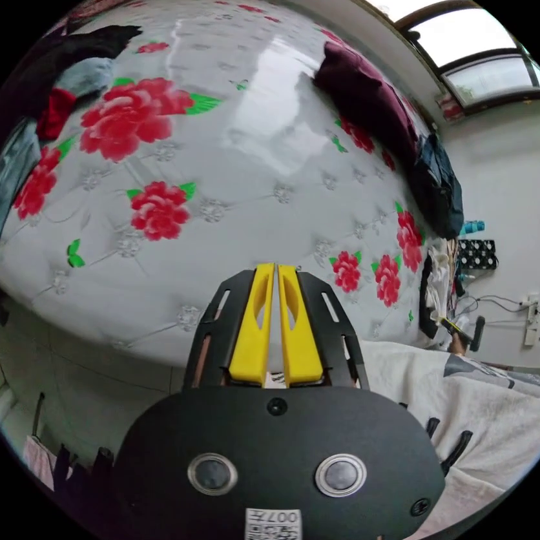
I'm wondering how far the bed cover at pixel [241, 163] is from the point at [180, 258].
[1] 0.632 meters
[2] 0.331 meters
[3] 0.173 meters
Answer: [3]
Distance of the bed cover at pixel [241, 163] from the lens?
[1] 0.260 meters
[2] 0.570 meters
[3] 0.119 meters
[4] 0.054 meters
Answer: [1]
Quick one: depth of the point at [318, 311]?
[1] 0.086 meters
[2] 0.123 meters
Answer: [1]
